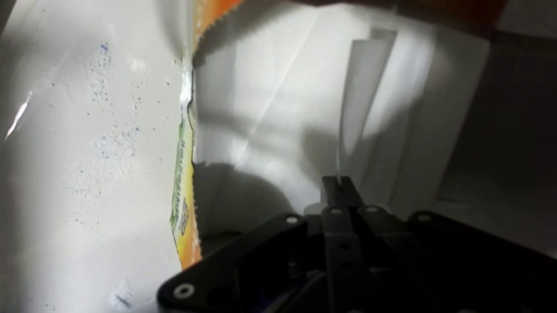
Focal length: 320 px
In three-dimensional space, how far apart are point (128,121) and point (34,263)?
Answer:
12.9 cm
Please report the distance between the lens and point (128,121).
Answer:
21.9 cm
For the log: distance between point (130,197) and point (482,222)?
Answer:
28.2 cm
At what distance from the camera does point (130,197) appear?
Answer:
23.8 cm
How far off is point (34,263) from whoever took this picture?
Answer:
23.4 cm
Which is the closer of the two, point (297,276) or point (97,88)?
Answer:
Point (297,276)
What's the distance between point (97,88) and point (233,139)?
Answer:
9.3 cm
